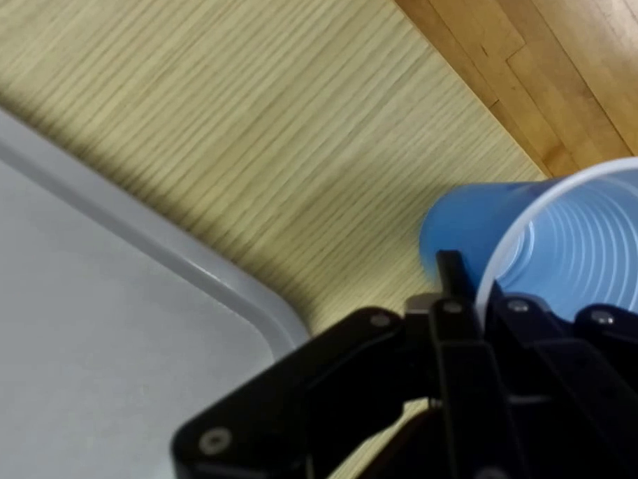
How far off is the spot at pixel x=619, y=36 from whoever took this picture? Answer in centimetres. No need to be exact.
102 cm.
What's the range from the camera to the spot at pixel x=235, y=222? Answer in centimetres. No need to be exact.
It's 25 cm away.
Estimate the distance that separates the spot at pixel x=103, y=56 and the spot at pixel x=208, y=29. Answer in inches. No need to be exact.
About 2 in apart.
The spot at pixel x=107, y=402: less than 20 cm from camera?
No.
